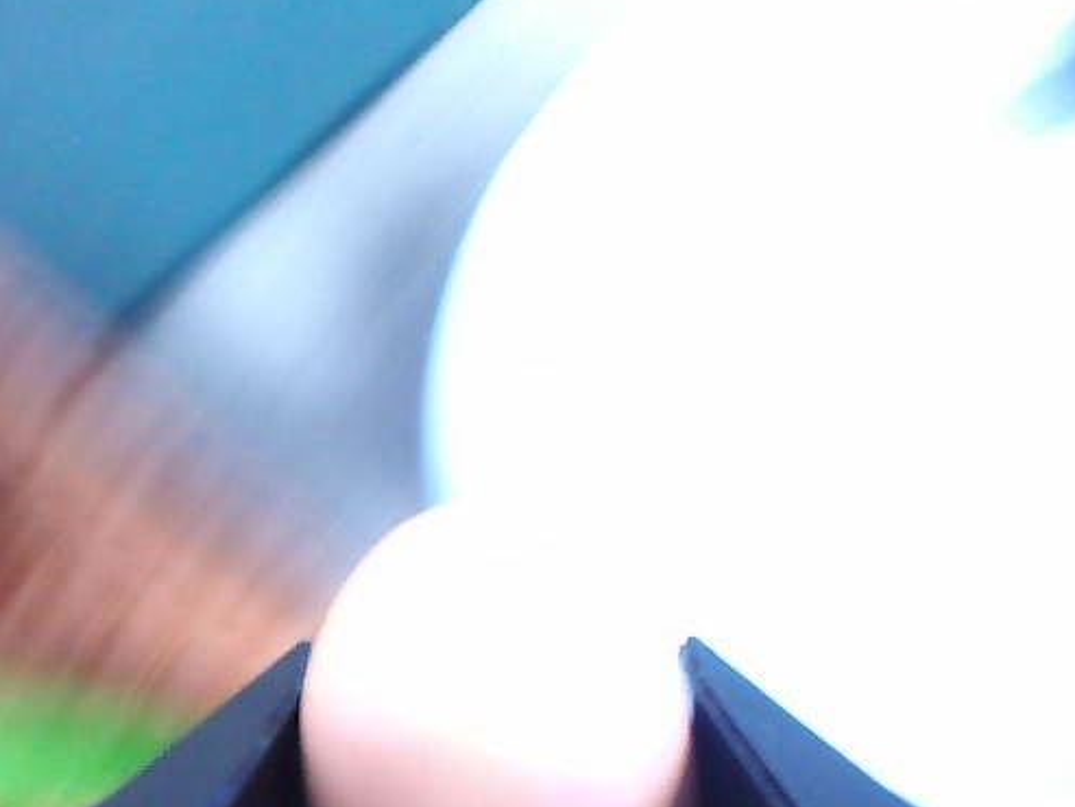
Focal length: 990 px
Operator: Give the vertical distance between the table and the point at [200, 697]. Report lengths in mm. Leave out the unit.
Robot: 22
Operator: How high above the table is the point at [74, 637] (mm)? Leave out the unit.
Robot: 18
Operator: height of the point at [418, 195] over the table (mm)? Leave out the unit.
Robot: 0
